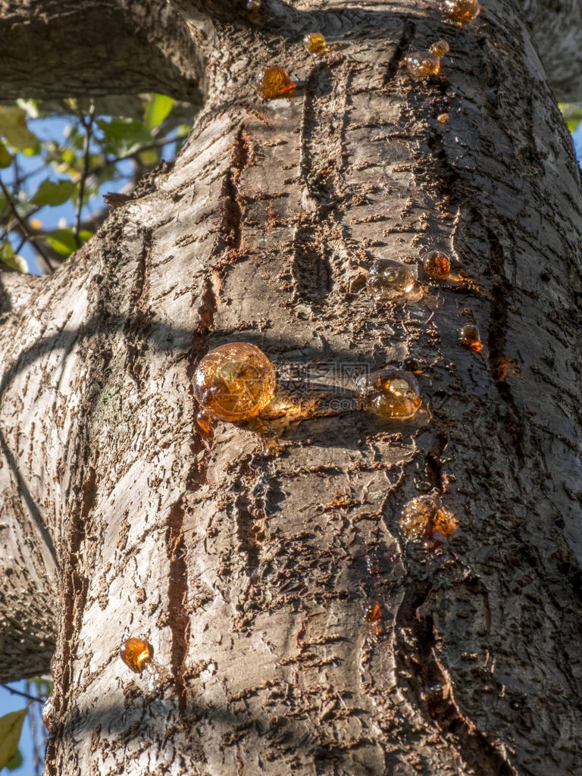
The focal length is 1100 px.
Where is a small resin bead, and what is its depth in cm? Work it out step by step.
Pixel: (233, 383)
Edge pixels: (198, 418), (265, 355)
Apparent span = √((265 − 198)² + (418 − 355)²) = 92 px
Physical span ≈ 2.5 cm
Distance from the camera = focal length × physical span / apparent span = 1100 × 2.5 / 92 = 29.9 cm
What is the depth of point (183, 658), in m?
0.269
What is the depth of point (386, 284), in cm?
31.3
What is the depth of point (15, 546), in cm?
38.1
